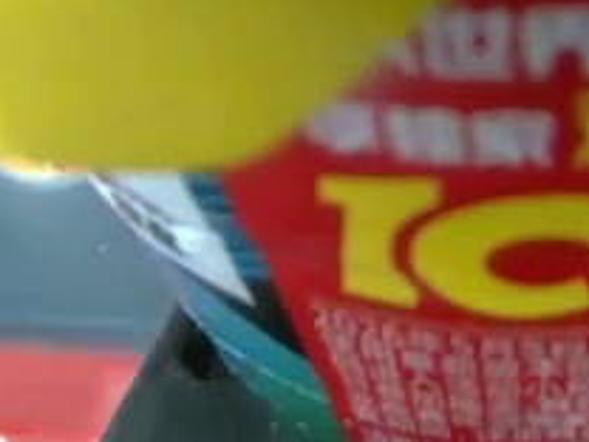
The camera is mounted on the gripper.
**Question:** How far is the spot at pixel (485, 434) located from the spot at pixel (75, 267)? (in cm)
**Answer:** 30.9

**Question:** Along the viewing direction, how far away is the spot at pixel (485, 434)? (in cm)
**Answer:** 6.1

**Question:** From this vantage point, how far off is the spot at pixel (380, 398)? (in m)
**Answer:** 0.060

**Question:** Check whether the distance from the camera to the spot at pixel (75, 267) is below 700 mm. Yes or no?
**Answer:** yes

